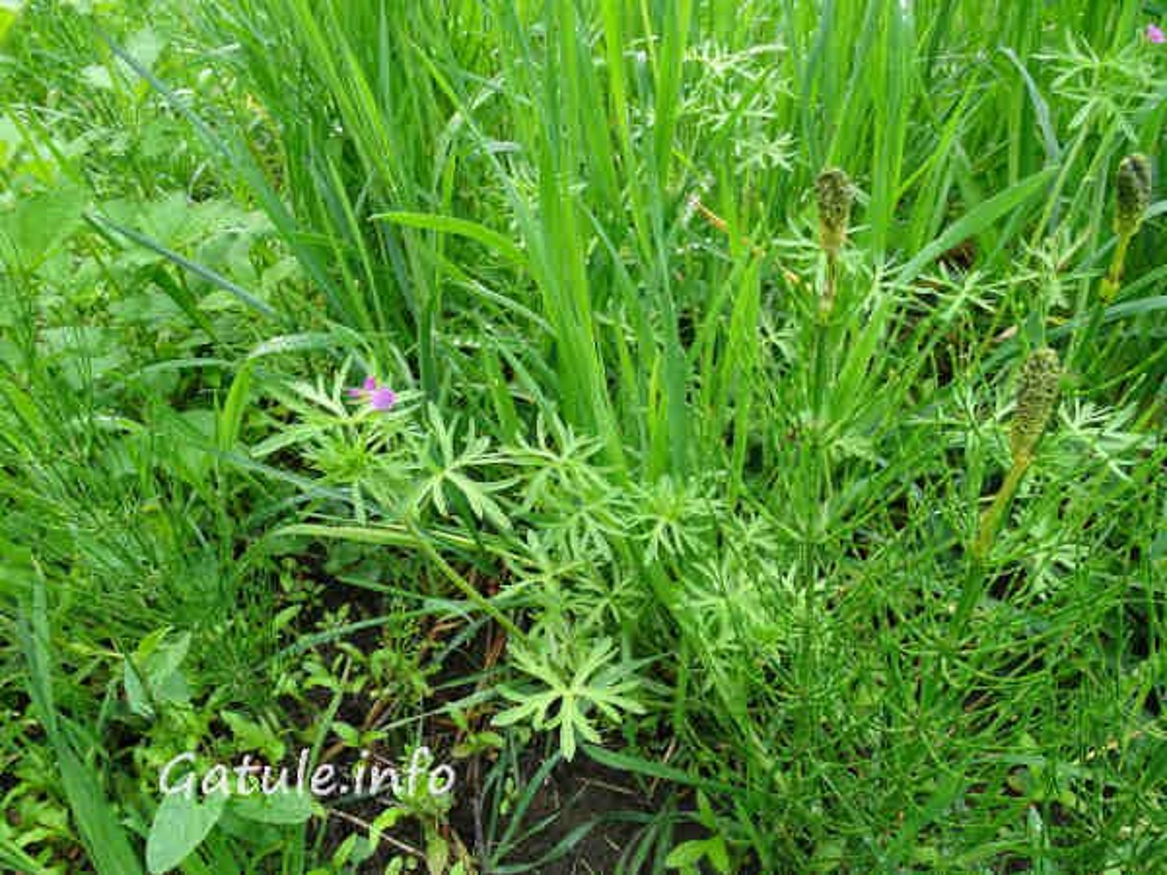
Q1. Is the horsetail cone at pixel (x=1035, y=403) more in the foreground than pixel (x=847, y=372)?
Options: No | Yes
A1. Yes

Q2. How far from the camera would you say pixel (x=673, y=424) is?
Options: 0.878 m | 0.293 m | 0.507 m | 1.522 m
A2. 0.507 m

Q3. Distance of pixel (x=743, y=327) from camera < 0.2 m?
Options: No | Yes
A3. No

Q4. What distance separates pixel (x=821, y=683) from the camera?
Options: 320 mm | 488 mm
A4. 488 mm

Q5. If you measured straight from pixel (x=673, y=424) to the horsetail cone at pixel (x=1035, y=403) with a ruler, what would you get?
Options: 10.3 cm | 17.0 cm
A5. 17.0 cm

